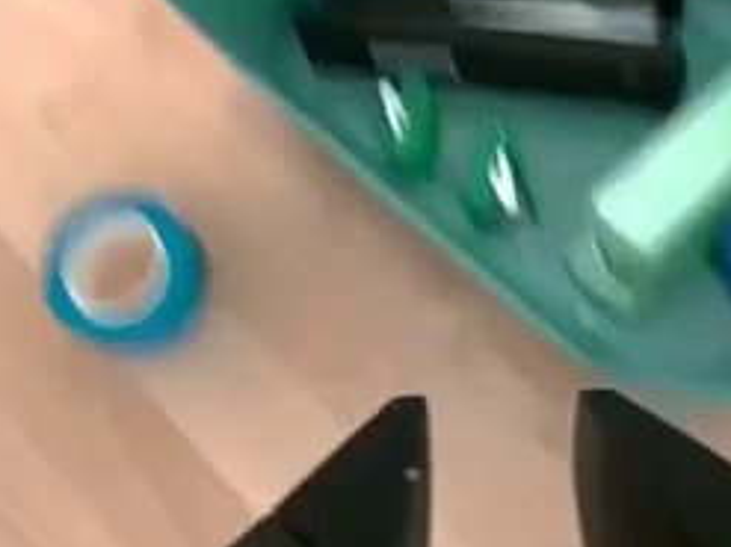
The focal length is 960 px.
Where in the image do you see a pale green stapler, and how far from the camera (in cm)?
(714, 143), 32.1 cm

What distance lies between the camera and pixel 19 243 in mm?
424

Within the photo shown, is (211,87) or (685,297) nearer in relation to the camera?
(685,297)

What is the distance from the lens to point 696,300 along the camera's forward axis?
1.150 feet

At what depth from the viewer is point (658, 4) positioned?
36.6 cm

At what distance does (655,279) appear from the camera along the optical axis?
1.114 ft

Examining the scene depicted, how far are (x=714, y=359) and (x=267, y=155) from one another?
200 millimetres

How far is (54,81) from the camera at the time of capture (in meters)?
0.45

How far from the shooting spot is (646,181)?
1.038 feet

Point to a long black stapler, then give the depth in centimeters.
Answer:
(489, 25), 37.2 centimeters

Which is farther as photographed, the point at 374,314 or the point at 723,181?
the point at 374,314

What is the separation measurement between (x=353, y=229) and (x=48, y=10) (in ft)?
0.63

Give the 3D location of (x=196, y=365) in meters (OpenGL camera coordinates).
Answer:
(-0.068, -0.037, -0.389)

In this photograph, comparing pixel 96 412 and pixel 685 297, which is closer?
pixel 685 297

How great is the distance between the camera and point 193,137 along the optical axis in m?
0.42

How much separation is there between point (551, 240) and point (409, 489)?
0.984 feet

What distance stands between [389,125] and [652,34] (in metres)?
0.11

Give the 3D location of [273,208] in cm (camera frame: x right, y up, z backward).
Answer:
(-3.8, 2.7, -40.3)

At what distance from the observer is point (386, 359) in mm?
374
